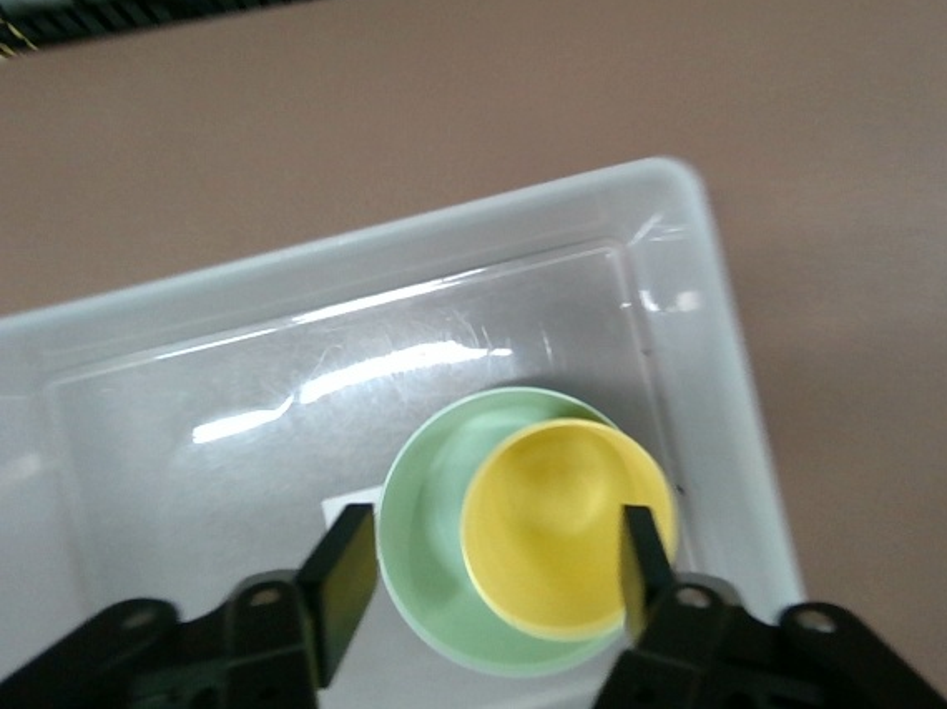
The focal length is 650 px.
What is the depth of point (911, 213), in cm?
32.5
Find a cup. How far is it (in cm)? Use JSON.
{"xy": [549, 493], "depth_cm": 27.3}
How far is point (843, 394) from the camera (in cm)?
32.2
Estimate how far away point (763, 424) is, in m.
0.322
